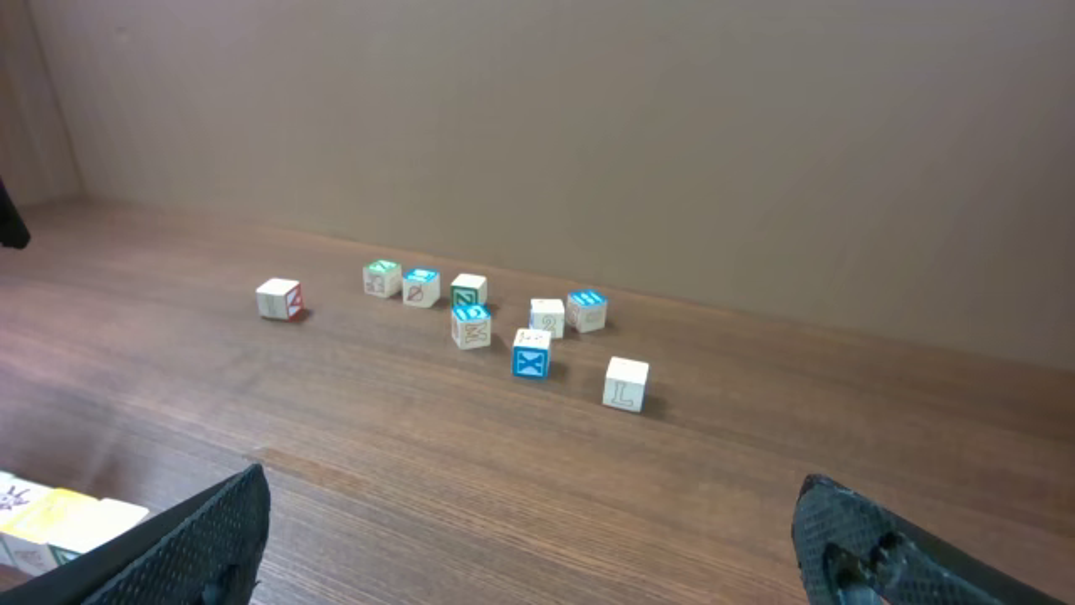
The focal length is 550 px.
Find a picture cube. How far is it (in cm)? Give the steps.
Location: (625, 377)
Endpoints: (621, 407), (629, 359)
Apparent size = √((629 - 621)² + (407 - 359)²) = 49 px
Physical size ≈ 3.8 cm
Depth = focal length × physical size / apparent size = 550 × 3.8 / 49 = 42.7 cm
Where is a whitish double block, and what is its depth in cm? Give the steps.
Location: (472, 318)
Endpoints: (471, 305), (471, 348)
Apparent size = 348 - 305 = 43 px
Physical size ≈ 4.0 cm
Depth = focal length × physical size / apparent size = 550 × 4.0 / 43 = 51.2 cm
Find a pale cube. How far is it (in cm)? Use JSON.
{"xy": [546, 308], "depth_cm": 52.4}
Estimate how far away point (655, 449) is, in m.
0.39
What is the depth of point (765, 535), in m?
0.32
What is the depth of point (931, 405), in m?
0.45
